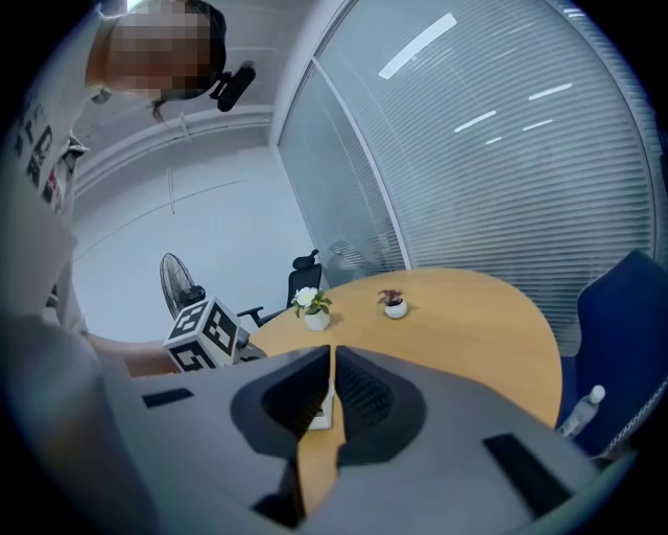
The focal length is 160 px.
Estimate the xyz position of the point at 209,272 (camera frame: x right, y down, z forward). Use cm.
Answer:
(-135.6, 3.8, 139.9)

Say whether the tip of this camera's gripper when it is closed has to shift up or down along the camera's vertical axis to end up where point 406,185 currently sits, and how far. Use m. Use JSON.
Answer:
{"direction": "up", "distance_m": 0.453}

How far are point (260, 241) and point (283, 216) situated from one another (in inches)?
15.98

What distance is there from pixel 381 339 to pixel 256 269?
161.4 cm

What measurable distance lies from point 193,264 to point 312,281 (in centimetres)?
132.3

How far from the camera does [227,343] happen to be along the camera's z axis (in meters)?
0.159

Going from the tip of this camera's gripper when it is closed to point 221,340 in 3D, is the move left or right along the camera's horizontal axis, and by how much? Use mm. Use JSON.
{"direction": "left", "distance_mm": 130}

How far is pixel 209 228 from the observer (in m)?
1.409

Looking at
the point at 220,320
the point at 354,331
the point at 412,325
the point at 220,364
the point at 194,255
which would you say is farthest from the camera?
the point at 194,255

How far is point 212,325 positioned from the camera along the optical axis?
14.7cm

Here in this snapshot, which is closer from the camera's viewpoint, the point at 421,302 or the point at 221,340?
the point at 221,340

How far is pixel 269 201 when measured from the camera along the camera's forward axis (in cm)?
171.0

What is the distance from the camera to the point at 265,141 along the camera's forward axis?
1721 millimetres

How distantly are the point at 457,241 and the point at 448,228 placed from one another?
0.235ft

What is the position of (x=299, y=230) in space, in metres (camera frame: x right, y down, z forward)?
(-0.449, -0.458, 1.815)

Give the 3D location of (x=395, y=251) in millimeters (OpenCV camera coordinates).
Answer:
(345, -102, 887)

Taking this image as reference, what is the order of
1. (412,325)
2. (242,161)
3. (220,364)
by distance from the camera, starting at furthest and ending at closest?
(242,161) > (412,325) > (220,364)

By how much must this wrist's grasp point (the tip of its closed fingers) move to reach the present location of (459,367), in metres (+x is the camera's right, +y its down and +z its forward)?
(0.214, 0.112, 0.089)

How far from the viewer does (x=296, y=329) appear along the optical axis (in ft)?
1.897

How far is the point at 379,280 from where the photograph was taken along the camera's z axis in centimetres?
81.1

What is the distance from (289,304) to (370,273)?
0.871 meters

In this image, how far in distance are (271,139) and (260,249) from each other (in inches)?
57.18

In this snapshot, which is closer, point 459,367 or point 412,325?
point 459,367

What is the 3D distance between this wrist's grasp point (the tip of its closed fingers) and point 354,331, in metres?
0.360

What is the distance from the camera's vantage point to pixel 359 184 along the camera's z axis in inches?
35.59

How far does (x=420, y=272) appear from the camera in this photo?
702 millimetres

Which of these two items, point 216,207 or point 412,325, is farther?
point 216,207
